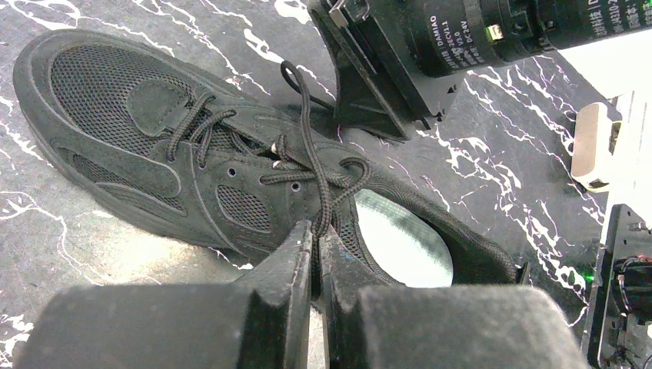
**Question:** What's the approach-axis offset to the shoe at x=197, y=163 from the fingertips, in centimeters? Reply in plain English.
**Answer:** The approach depth from the fingertips to the shoe at x=197, y=163 is about 2.5 centimeters.

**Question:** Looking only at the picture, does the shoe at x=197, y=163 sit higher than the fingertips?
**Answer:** Yes.

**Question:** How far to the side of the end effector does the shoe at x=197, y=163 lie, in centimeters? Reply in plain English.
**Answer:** The left/right gap between the gripper fingers and the shoe at x=197, y=163 measures 5.4 centimeters to the left.

